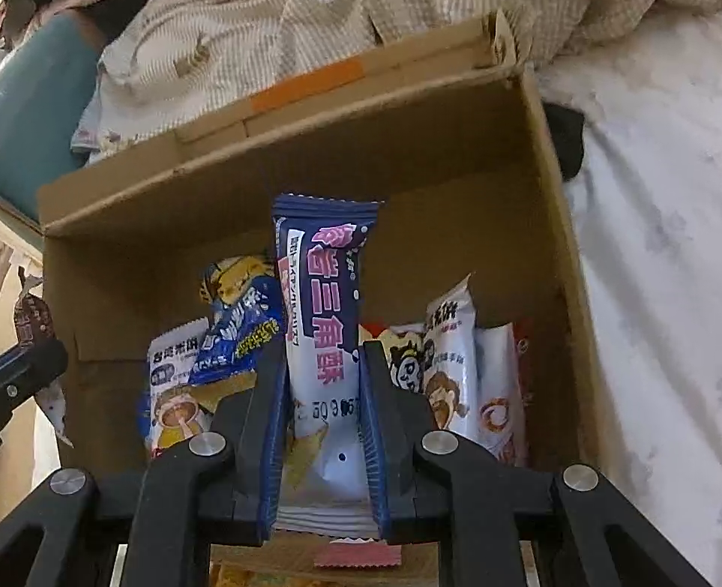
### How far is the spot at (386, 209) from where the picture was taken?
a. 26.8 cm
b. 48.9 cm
a. 26.8 cm

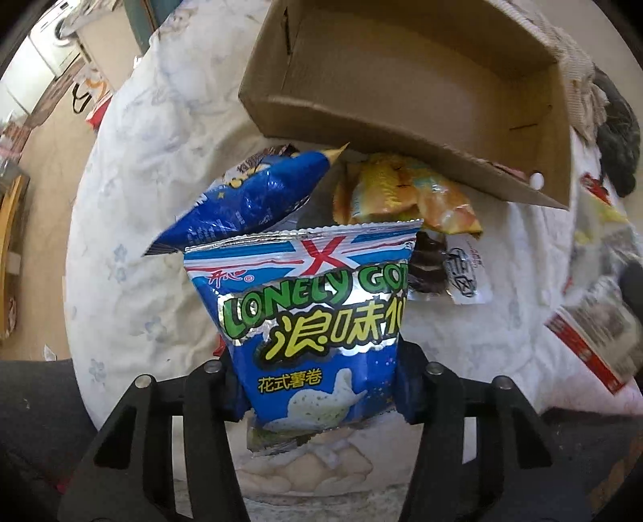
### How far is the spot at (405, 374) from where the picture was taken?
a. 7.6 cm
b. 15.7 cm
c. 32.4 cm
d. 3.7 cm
a. 7.6 cm

